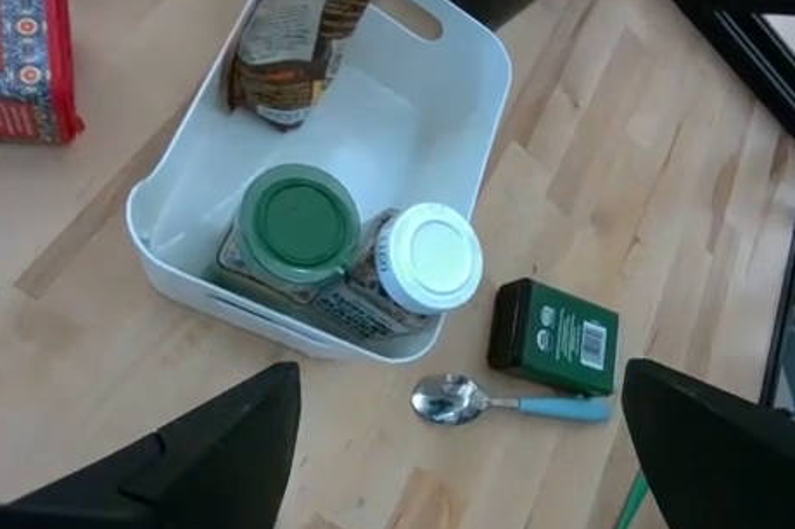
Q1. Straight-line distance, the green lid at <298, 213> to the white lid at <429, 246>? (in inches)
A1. 2.1 in.

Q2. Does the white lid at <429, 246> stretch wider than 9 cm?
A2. No.

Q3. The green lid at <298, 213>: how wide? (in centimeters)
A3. 4.2 cm.

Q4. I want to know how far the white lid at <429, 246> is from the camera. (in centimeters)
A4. 22.3 cm.

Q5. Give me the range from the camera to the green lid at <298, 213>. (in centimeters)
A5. 20.0 cm.

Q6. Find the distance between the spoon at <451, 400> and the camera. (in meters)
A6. 0.333 m.

